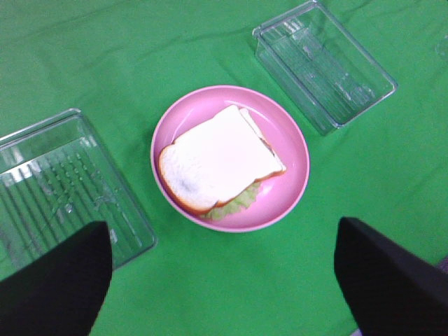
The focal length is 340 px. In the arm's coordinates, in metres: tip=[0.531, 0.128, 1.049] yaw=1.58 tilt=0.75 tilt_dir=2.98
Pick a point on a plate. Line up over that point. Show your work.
Plate: pixel (281, 192)
Spot straight below the gripper: (172, 275)
Error right in the picture ≈ 0.140 m
Error up in the picture ≈ 0.108 m
Picture right, in the arm's axes = (cos(yaw), sin(yaw)) = (cos(1.58), sin(1.58)) = (-0.009, 1.000)
Picture up, in the arm's axes = (-sin(yaw), cos(yaw)) = (-1.000, -0.009)
Move = error right × picture right + error up × picture up = 0.140 × (-0.009, 1.000) + 0.108 × (-1.000, -0.009) = (-0.109, 0.139) m
Goal = tip + move = (0.531, 0.128) + (-0.109, 0.139) = (0.422, 0.267) m
Length of the move = √((-0.109)² + 0.139²) = 0.177 m
Lined up already (within 0.02 m)? 0.177 ≥ 0.02, so no
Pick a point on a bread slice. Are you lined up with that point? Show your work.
Bread slice: pixel (225, 154)
Spot straight below the gripper: (172, 275)
Error right in the picture ≈ 0.053 m
Error up in the picture ≈ 0.141 m
Picture right, in the arm's axes = (cos(yaw), sin(yaw)) = (cos(1.58), sin(1.58)) = (-0.009, 1.000)
Picture up, in the arm's axes = (-sin(yaw), cos(yaw)) = (-1.000, -0.009)
Move = error right × picture right + error up × picture up = 0.053 × (-0.009, 1.000) + 0.141 × (-1.000, -0.009) = (-0.141, 0.052) m
Goal = tip + move = (0.531, 0.128) + (-0.141, 0.052) = (0.390, 0.180) m
Length of the move = √((-0.141)² + 0.052²) = 0.150 m
Lined up (within 0.02 m)? 0.150 ≥ 0.02, so no
